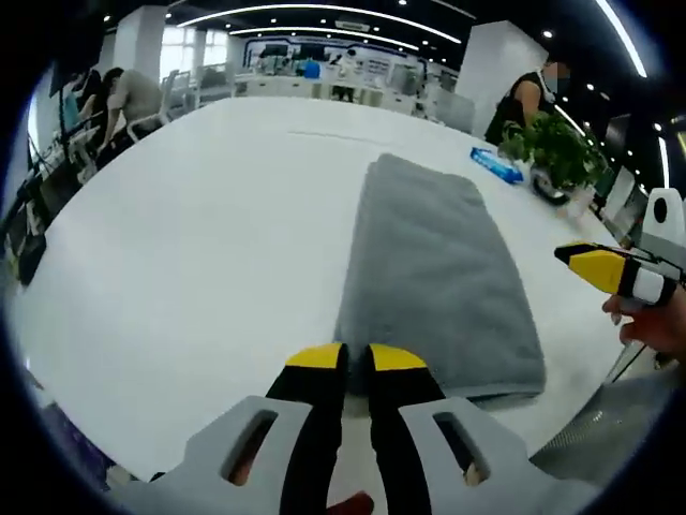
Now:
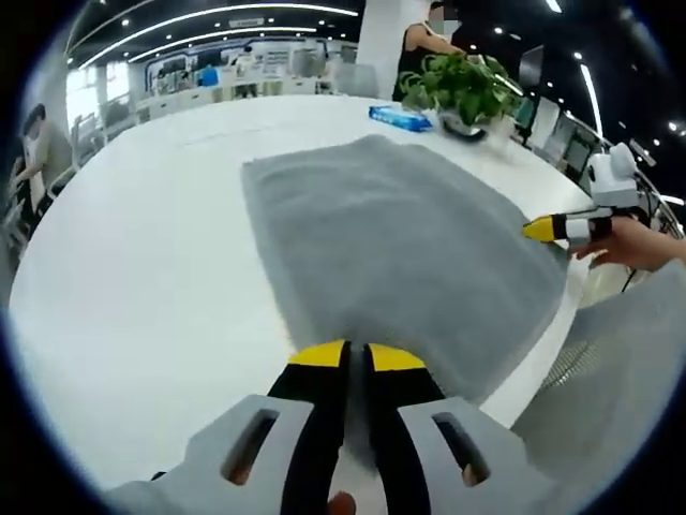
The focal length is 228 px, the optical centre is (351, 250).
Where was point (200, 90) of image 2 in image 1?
[301, 80]
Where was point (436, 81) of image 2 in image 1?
[536, 137]
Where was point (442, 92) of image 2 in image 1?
[538, 150]
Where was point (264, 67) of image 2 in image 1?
[365, 73]
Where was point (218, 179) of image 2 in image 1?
[341, 181]
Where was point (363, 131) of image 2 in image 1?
[467, 171]
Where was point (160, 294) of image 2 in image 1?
[283, 273]
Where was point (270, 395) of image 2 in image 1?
on the gripper
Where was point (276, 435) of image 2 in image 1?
on the gripper
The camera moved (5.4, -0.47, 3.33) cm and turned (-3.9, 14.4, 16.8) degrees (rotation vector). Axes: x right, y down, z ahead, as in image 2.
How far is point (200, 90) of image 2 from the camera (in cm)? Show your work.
Match in image 1: (301, 80)
Lens distortion: too large to triangulate
Depth: about 159.2 cm
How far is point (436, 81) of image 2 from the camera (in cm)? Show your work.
Match in image 1: (536, 137)
Lens distortion: too large to triangulate
Depth: about 50.1 cm
